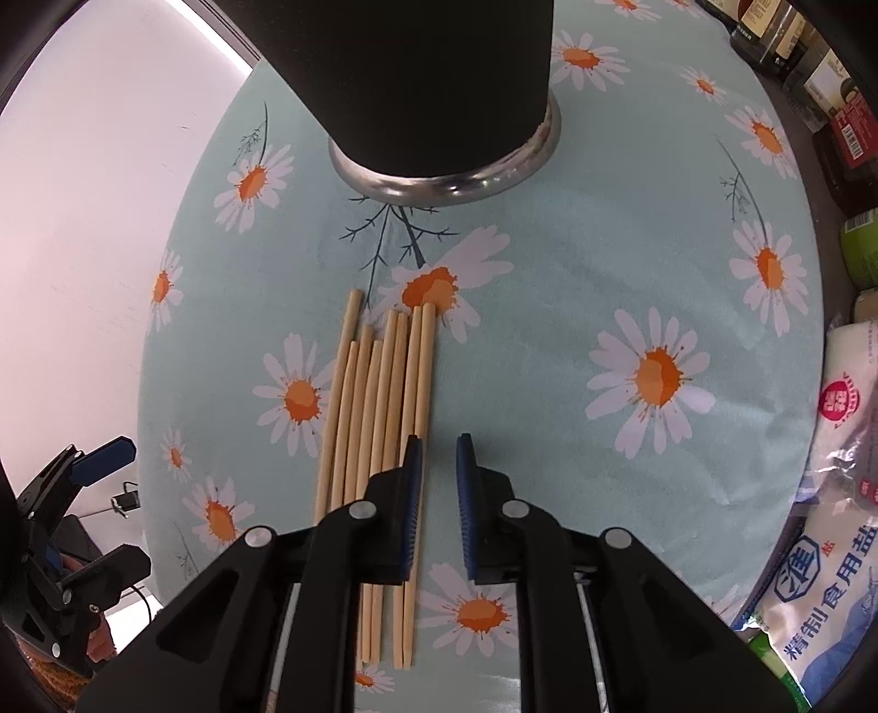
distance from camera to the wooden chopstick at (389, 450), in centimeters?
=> 13 cm
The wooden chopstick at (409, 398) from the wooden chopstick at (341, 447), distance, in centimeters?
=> 4 cm
